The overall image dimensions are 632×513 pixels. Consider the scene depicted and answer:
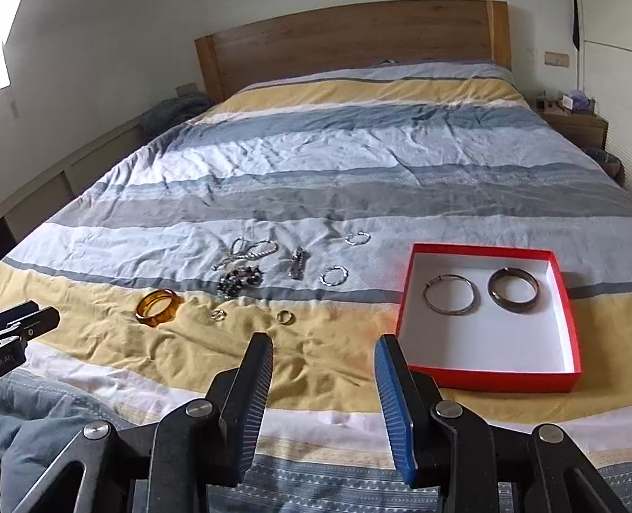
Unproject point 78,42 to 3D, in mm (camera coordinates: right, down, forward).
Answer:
(-1377, -1224, 1361)

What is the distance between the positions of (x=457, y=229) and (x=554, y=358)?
10.76 inches

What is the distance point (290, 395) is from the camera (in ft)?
1.174

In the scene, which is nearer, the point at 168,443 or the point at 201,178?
the point at 168,443

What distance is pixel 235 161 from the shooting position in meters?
1.016

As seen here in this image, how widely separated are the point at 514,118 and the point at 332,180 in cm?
78.8

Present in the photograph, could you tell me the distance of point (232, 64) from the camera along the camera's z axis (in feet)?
6.196

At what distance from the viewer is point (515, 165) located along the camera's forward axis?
727 mm

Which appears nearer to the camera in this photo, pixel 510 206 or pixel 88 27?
pixel 510 206

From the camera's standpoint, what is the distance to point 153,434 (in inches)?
2.69

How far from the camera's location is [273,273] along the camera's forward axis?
53.5cm

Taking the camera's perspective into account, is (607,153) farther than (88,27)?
No

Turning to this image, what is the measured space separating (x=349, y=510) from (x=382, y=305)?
0.261 meters

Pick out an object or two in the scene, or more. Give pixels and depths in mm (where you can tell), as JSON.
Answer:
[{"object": "silver bangle", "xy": [450, 295]}, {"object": "amber bangle", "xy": [158, 306]}, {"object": "nightstand", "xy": [575, 123], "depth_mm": 1331}, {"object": "dark bangle", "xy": [513, 290]}, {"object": "red box", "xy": [491, 380], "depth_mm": 294}]

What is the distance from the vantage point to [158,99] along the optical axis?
212.1 centimetres

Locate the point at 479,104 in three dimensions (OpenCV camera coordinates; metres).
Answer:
(0.673, -0.632, 1.229)

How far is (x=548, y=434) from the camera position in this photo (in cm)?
6.2

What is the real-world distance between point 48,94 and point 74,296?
1498 millimetres
